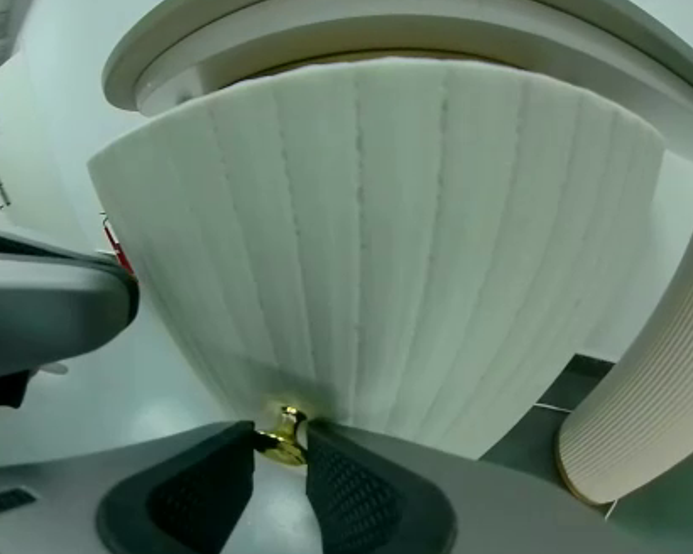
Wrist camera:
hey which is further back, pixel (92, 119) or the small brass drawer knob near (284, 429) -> Pixel (92, 119)
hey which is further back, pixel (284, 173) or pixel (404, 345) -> Pixel (404, 345)
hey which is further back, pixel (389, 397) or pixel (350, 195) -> Pixel (389, 397)
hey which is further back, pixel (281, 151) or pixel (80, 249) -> Pixel (80, 249)
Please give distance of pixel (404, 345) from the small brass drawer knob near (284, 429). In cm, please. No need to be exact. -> 5 cm
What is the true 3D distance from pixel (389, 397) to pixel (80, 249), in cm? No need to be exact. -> 297 cm
